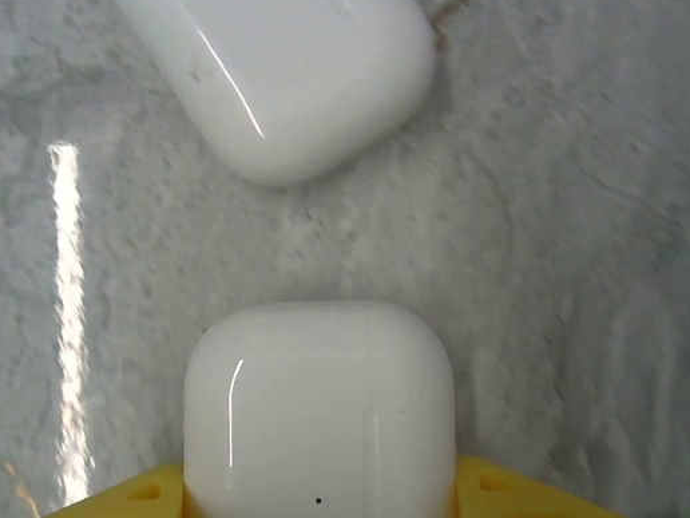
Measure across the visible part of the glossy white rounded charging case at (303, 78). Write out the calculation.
True size: about 4.6 cm
Edges: (167, 78), (431, 78)
Size in the image = 431 - 167 = 264 px
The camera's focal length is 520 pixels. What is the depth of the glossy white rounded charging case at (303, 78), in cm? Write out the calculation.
Depth = focal length * true size / size in the image = 520 * 4.6 / 264 = 9.1 cm
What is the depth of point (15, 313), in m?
0.101
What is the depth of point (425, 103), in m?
0.106
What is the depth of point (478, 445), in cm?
10.1
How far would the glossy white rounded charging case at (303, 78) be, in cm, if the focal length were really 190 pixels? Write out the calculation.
Depth = focal length * true size / size in the image = 190 * 4.6 / 264 = 3.3 cm
